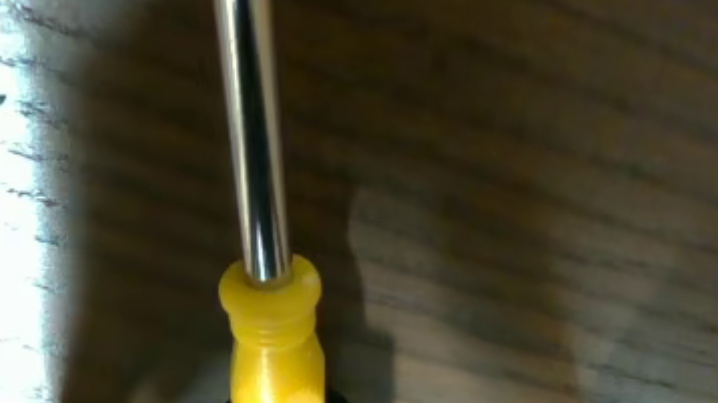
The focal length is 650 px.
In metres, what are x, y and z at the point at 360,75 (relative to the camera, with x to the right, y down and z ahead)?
(0.000, -0.012, 0.064)

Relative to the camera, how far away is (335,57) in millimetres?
62

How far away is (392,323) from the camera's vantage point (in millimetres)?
81

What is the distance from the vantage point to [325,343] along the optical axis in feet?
0.27

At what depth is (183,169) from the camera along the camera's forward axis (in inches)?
2.66

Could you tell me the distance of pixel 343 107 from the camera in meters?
0.07

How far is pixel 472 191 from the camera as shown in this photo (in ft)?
0.24

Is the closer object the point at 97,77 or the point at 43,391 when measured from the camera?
the point at 97,77

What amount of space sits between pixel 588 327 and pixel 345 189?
37mm

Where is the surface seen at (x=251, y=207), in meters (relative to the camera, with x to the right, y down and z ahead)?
(-0.010, 0.001, 0.062)

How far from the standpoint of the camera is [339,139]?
67mm

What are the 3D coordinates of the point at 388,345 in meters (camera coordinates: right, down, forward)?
(0.004, 0.019, 0.084)

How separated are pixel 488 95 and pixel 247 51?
0.080ft

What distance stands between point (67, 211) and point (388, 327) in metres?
0.04

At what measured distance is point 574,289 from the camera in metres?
0.08

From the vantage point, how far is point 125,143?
0.215 ft

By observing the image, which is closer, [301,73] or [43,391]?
[301,73]

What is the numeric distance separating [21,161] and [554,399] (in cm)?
7.5

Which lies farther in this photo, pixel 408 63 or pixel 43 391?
pixel 43 391
